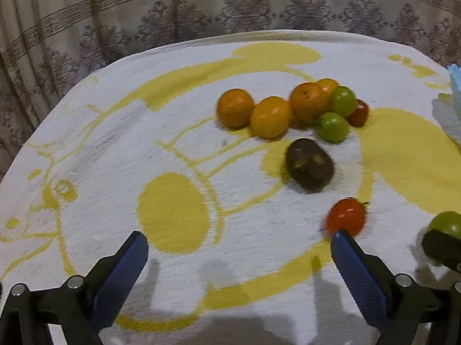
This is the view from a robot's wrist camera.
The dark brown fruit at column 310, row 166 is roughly 4 cm across.
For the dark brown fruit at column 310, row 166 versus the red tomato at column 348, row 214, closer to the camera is the red tomato.
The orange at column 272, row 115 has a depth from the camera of 20 cm.
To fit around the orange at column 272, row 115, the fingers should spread 3 cm.
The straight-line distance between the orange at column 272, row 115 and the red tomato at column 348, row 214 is 11 cm.
